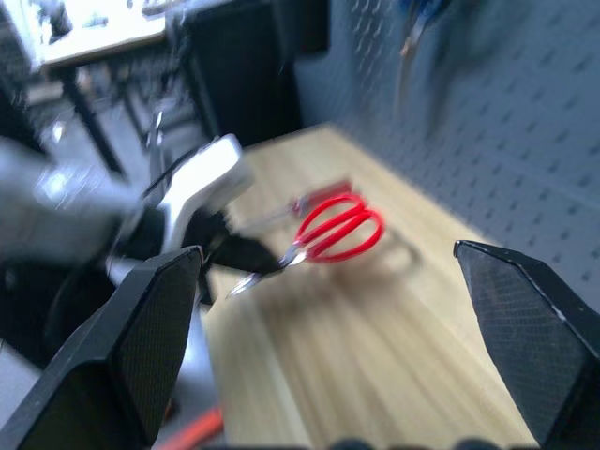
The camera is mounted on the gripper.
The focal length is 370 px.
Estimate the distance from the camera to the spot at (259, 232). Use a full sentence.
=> Along the camera's viewing axis, the spot at (259, 232) is 44.3 cm out.
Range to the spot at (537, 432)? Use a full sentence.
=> The spot at (537, 432) has a depth from the camera of 7.2 cm.
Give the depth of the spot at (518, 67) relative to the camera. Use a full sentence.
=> Seen from the camera, the spot at (518, 67) lies at a depth of 26.2 cm.
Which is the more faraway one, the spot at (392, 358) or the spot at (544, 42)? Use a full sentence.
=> Between the spot at (544, 42) and the spot at (392, 358), the one that lies farther from the camera is the spot at (392, 358).
